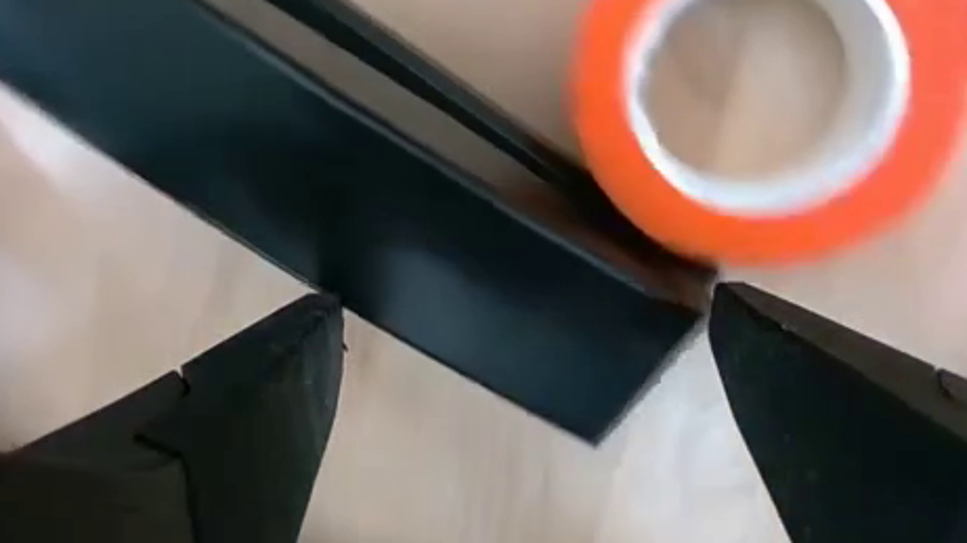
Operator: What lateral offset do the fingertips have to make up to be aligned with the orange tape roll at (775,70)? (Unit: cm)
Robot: Right 5.0cm.
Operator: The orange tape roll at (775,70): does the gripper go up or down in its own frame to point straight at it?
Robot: Up.
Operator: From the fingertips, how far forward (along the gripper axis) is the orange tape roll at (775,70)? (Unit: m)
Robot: Roughly 0.034m.
